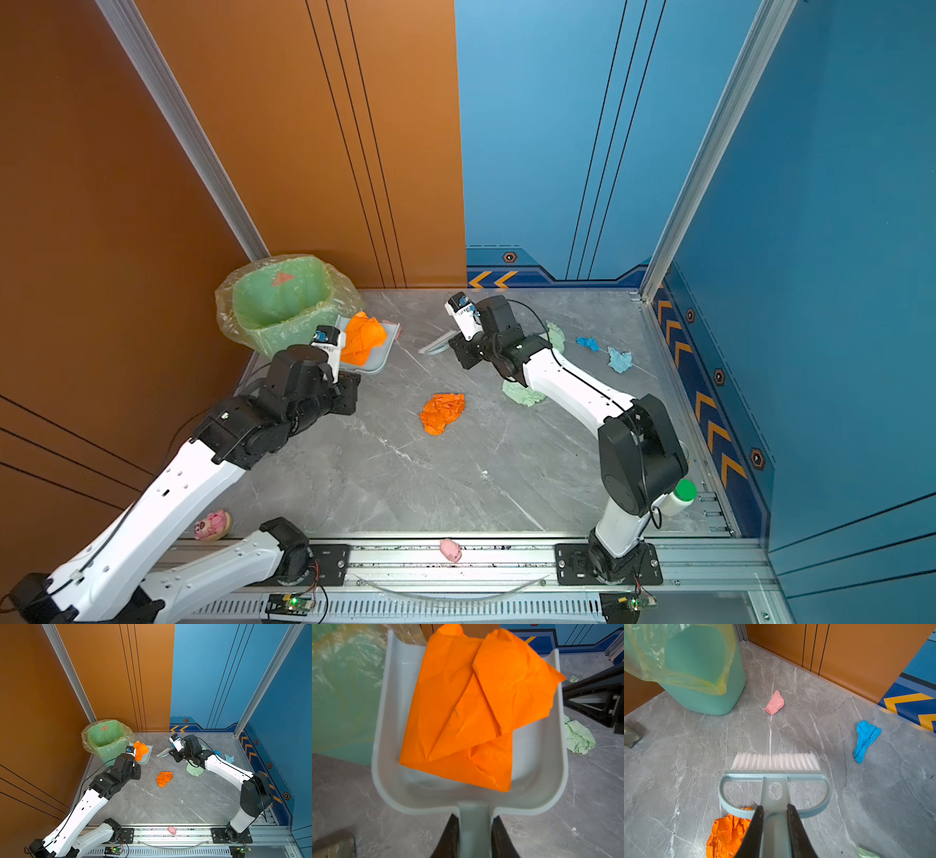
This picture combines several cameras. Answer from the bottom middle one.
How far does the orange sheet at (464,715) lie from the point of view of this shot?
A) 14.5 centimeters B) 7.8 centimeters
B
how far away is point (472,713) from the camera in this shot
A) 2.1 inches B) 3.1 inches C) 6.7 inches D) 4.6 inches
B
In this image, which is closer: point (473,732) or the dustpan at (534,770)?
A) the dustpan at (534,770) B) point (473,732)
B
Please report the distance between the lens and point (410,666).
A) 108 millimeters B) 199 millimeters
A
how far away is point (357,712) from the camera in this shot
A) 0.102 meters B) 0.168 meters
B
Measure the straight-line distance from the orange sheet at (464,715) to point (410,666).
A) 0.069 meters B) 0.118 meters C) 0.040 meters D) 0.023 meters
A
